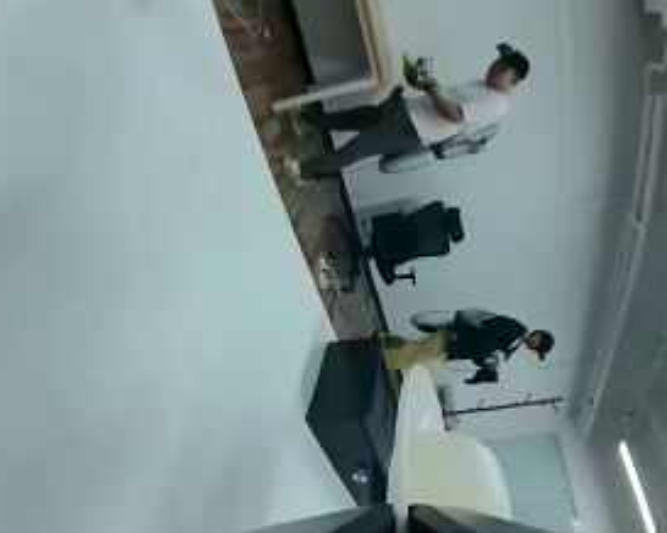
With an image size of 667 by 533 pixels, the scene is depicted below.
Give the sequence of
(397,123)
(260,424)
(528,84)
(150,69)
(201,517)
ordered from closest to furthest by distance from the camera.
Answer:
(201,517) < (150,69) < (260,424) < (397,123) < (528,84)

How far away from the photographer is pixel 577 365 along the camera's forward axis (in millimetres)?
4029

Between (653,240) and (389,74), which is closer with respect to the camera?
(389,74)

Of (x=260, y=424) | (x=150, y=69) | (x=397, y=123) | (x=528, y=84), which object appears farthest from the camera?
(x=528, y=84)

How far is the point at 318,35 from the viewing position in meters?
2.78

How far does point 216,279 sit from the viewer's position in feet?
0.99

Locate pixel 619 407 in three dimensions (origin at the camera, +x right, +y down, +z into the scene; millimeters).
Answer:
(3794, 1794, 3775)

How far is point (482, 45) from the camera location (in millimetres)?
2570

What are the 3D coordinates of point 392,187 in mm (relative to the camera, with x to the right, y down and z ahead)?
(505, -713, 3263)

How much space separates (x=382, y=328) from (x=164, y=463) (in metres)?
3.90

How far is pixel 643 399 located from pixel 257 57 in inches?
181.16

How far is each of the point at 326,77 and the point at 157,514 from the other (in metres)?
3.22

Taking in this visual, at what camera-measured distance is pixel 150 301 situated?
0.23 m

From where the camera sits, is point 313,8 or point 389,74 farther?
point 313,8

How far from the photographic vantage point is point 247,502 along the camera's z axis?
26.3 centimetres

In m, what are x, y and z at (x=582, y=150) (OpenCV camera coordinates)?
(2.119, -1.100, 2.777)

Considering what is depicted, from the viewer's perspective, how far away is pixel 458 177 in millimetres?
3122

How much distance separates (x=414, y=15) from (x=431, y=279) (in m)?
2.37

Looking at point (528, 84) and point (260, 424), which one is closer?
point (260, 424)

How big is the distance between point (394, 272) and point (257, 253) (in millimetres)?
2763

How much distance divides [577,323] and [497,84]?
3.10 metres

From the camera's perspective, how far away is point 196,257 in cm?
28.5

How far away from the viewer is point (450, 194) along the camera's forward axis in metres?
3.21
